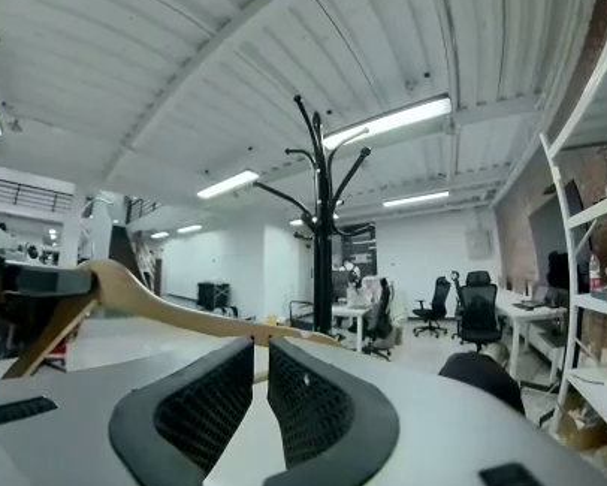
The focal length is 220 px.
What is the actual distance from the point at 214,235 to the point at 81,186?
10.075 feet

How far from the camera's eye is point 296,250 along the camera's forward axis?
5320mm

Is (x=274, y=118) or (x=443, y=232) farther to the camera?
(x=443, y=232)

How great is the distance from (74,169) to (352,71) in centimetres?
433.4

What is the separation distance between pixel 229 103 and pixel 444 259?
5200 mm

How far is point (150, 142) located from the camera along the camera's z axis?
2295mm

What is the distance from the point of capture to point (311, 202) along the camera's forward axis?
5.048 metres

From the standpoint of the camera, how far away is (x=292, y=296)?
16.620 feet

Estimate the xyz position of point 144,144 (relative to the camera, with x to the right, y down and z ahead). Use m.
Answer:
(-2.031, -1.299, 2.295)

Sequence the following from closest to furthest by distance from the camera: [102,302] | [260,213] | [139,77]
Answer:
[102,302], [139,77], [260,213]

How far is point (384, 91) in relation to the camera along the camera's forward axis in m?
1.889

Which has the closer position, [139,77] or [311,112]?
[139,77]

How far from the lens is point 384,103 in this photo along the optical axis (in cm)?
205.9

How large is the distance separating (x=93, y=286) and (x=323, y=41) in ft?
6.437

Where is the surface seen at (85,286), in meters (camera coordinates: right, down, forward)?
(-0.187, 0.043, 0.140)

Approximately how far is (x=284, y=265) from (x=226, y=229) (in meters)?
1.589

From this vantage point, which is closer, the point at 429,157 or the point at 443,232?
the point at 429,157

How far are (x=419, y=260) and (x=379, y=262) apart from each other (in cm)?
94.1

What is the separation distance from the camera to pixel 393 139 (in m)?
2.480

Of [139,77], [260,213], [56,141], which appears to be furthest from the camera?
[260,213]

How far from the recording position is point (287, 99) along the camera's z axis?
195.3 cm

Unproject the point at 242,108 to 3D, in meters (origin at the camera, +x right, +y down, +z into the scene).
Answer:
(-0.567, -1.369, 1.997)

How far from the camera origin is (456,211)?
15.739 feet
